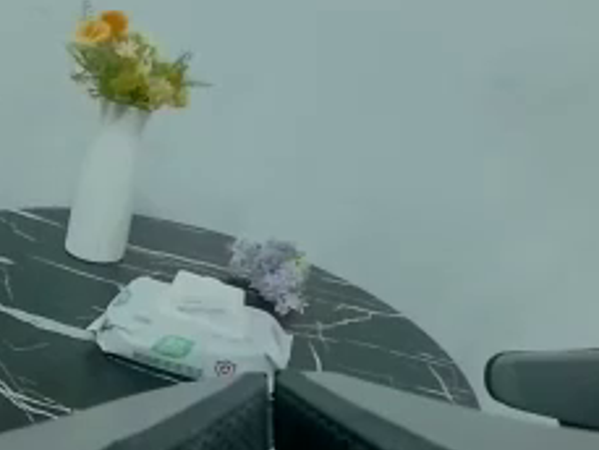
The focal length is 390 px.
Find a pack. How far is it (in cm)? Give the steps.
Pixel: (187, 325)
Opposite edges: (110, 303), (289, 354)
Apparent size = sqrt((289 - 110)^2 + (354 - 303)^2) = 186 px
Physical size: about 19.0 cm
Distance from the camera = focal length * physical size / apparent size = 390 * 19.0 / 186 = 39.8 cm
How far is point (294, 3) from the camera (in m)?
1.029
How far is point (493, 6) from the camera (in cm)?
70.3
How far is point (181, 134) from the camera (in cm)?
94.9
